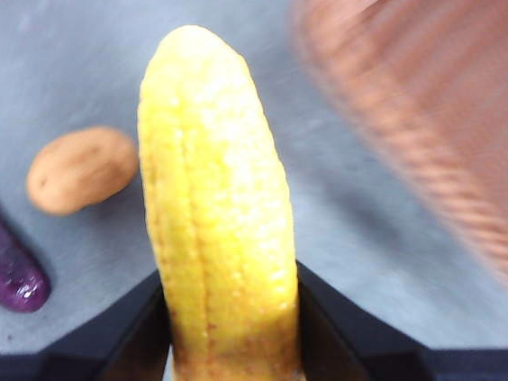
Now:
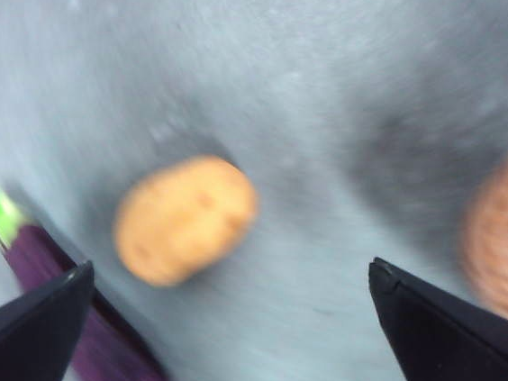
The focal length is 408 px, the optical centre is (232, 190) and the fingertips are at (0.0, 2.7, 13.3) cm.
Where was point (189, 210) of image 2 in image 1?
[83, 153]
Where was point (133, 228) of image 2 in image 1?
[41, 167]
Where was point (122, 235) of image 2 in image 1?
[32, 177]
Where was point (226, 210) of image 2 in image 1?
[111, 157]
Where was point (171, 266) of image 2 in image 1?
[64, 193]
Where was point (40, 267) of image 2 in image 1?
out of view
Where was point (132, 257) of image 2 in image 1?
[36, 190]
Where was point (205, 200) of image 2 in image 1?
[97, 149]
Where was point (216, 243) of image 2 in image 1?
[101, 180]
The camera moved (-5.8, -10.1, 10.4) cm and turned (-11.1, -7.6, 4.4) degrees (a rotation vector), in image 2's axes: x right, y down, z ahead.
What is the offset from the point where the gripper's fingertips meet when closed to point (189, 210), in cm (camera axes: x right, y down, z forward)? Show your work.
Match in image 1: (83, 153)
Lens distortion: small
With the camera's turn undone = (83, 153) rotated by (11.1, 7.6, -4.4) degrees = (133, 84)
Disparity in y = 84 - 210 = -126 px
Pixels from centre = 84 - 190 = -106 px
Depth = (focal length * move down - pixels from centre * move ahead) / disparity = (408 * (-10.1) - (-106) * 10.4) / (-126) = (-4120.8 - (-1102.4)) / (-126) = -3018.4 / (-126) = 24.0 cm
Right of the camera = (x - centre x) * depth / focal length = (189 - 232) * 24.0 / 408 = -2.5 cm
Down from the camera = (y - centre y) * depth / focal length = (210 - 190) * 24.0 / 408 = 1.2 cm
Offset = (right, down, depth) - fingertips = (-2.5, 1.2, 24.0) - (0.0, 2.7, 13.3) = (-2.5, -1.5, 10.7) cm
Is that point where the fingertips would close? no
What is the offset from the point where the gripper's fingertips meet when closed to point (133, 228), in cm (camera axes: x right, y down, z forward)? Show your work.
Match in image 1: (41, 167)
Lens distortion: small
With the camera's turn undone = (41, 167) rotated by (11.1, 7.6, -4.4) degrees = (95, 102)
Disparity in y = 102 - 228 = -126 px
Pixels from centre = 102 - 190 = -88 px
Depth = (focal length * move down - pixels from centre * move ahead) / disparity = (408 * (-10.1) - (-88) * 10.4) / (-126) = (-4120.8 - (-915.2)) / (-126) = -3205.6 / (-126) = 25.4 cm
Right of the camera = (x - centre x) * depth / focal length = (133 - 232) * 25.4 / 408 = -6.2 cm
Down from the camera = (y - centre y) * depth / focal length = (228 - 190) * 25.4 / 408 = 2.4 cm
Offset = (right, down, depth) - fingertips = (-6.2, 2.4, 25.4) - (0.0, 2.7, 13.3) = (-6.2, -0.3, 12.1) cm
Is that point where the fingertips would close? no
